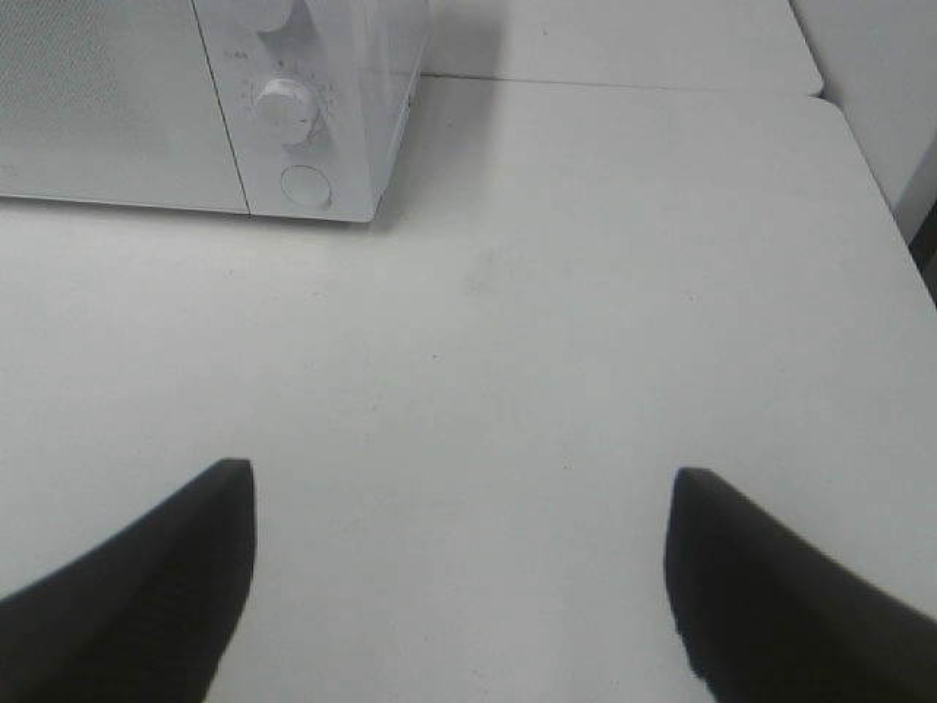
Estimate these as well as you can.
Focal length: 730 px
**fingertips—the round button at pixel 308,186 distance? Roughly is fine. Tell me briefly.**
Something like 43 cm.

